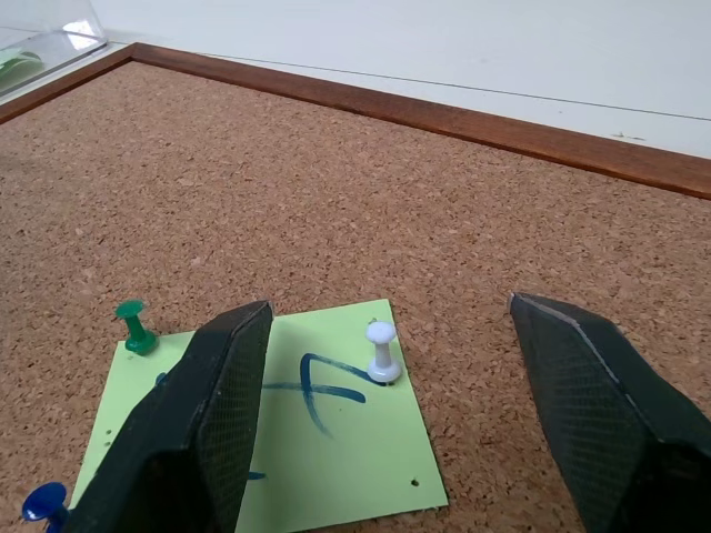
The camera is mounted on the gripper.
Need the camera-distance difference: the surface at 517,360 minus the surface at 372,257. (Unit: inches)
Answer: approximately -1.1 in
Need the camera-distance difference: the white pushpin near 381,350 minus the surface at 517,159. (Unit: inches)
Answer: approximately -2.3 in
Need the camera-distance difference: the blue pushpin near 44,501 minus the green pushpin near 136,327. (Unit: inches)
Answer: approximately -1.3 in
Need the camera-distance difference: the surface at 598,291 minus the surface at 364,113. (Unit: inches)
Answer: approximately -3.0 in
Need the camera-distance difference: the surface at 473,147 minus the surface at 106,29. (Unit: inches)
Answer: approximately -8.1 in
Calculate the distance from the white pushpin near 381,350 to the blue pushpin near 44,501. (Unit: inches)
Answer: approximately 2.7 in
